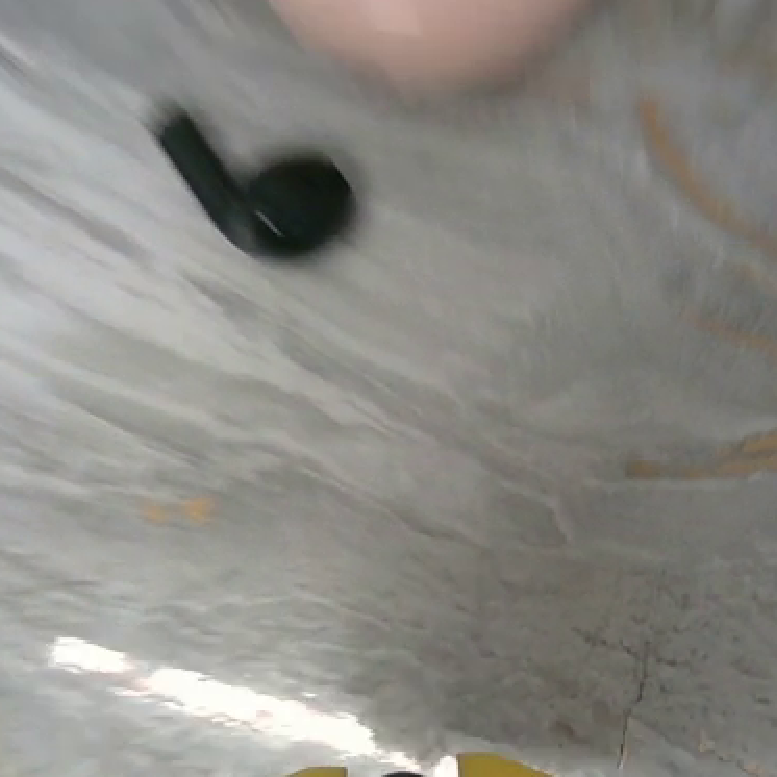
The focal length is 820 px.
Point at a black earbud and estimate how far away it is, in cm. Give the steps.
Location: (280, 213)
Endpoints: (177, 170), (348, 224)
Apparent size = sqrt((348 - 177)^2 + (224 - 170)^2) = 179 px
Real size: about 2.7 cm
Depth = focal length * real size / apparent size = 820 * 2.7 / 179 = 12.4 cm
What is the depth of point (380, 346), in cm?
12.0
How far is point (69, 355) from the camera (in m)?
0.128
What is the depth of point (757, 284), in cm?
11.0
